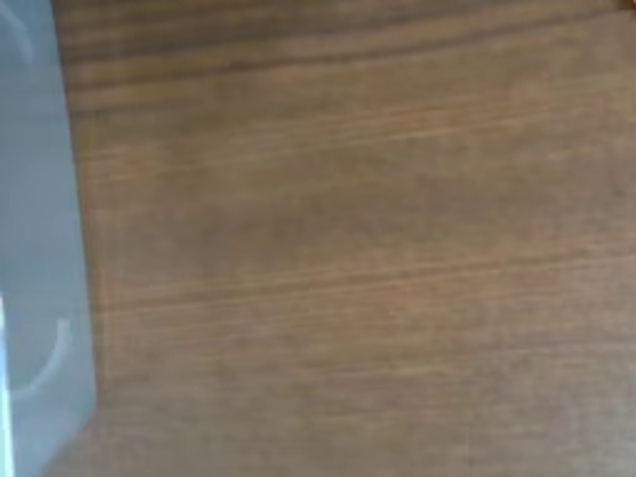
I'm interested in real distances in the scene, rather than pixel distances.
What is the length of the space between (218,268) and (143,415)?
0.060 m

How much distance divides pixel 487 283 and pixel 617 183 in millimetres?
52

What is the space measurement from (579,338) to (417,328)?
0.173ft

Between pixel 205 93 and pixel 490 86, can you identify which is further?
pixel 205 93

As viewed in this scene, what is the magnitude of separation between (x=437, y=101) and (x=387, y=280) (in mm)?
61

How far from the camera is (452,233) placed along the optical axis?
263 millimetres

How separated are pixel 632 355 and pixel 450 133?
92mm

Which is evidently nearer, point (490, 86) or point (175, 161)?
point (490, 86)

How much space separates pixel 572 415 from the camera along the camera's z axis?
0.258m

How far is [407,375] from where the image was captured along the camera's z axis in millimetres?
270

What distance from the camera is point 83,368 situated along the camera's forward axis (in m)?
0.287

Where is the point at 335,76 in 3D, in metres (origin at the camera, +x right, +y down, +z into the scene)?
(0.006, -0.054, 0.268)

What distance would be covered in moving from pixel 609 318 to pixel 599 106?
0.222 ft

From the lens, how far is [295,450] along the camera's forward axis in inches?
11.05

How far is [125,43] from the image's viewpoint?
28.5 cm

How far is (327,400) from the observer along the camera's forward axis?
0.277 metres

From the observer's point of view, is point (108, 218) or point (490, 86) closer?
point (490, 86)

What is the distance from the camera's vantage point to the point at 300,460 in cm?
28.1

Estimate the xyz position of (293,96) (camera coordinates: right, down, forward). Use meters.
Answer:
(-0.008, -0.048, 0.272)

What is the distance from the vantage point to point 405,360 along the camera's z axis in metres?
0.270

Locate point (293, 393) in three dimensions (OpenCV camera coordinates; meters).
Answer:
(-0.008, 0.053, 0.279)
